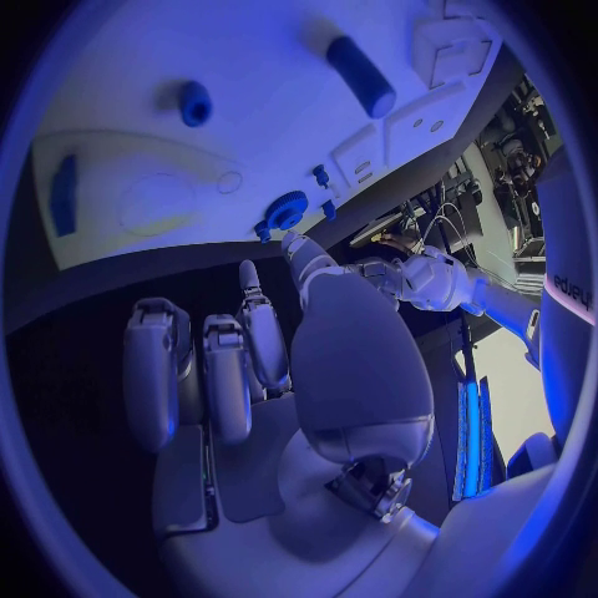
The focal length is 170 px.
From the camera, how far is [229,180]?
123 millimetres

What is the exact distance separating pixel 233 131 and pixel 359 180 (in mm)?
203

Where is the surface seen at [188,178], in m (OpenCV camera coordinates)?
(-0.077, -0.070, 0.096)

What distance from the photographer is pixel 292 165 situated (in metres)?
0.143

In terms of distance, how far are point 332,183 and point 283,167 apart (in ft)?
0.330

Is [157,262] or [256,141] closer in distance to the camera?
[256,141]

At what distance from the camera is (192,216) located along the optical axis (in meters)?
0.135

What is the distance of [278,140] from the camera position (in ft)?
0.347

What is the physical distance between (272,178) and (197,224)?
0.279ft

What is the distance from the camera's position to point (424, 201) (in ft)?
2.047

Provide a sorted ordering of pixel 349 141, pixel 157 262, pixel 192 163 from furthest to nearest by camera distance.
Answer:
pixel 157 262, pixel 349 141, pixel 192 163

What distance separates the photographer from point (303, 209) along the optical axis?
220 millimetres

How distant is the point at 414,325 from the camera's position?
237.4cm

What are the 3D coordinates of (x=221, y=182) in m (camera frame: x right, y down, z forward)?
(-0.061, -0.078, 0.120)

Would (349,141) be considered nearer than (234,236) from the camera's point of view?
Yes

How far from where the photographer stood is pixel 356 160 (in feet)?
0.538

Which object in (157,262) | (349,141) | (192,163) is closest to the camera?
(192,163)

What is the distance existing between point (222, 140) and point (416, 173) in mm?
434

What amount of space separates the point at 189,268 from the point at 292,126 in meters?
0.230

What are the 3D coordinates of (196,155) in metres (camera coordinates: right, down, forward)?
(-0.064, -0.075, 0.084)

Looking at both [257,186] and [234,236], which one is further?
[234,236]

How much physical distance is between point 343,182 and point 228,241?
0.598 ft

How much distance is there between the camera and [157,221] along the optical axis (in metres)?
0.110
